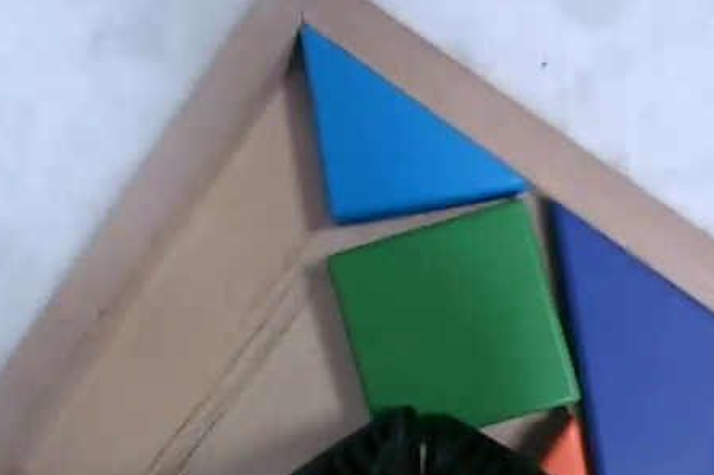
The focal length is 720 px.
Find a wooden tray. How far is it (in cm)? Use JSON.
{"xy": [154, 206], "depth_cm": 13.5}
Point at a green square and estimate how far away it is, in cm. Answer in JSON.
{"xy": [446, 316], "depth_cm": 12.9}
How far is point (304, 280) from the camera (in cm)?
13.7
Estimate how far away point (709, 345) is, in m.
0.127
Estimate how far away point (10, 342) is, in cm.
13.9
